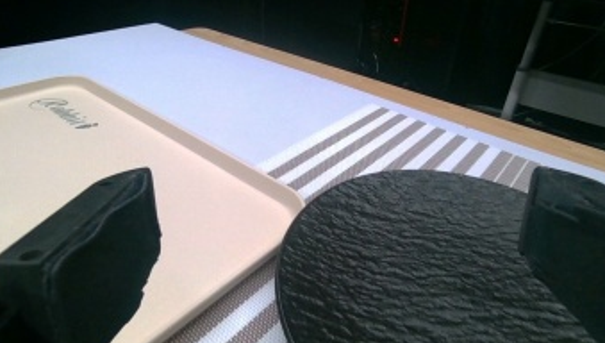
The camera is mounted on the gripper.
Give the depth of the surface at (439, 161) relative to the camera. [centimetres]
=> It's roughly 35.5 centimetres from the lens.
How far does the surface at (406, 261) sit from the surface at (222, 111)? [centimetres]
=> About 26.5 centimetres.
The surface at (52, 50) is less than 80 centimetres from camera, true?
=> yes
